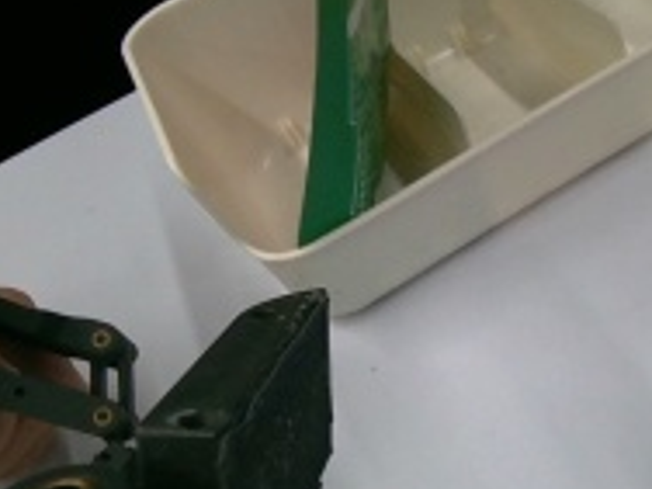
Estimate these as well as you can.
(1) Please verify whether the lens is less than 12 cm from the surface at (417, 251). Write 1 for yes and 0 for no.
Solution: 0
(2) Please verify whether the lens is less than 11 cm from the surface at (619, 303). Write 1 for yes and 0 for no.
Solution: 0
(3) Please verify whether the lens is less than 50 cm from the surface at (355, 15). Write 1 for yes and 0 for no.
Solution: 1
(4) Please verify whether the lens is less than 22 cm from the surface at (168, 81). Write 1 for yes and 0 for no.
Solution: 0
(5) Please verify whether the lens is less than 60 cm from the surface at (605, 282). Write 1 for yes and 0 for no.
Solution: 1
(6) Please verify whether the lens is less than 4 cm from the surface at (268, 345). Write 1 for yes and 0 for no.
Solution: 0
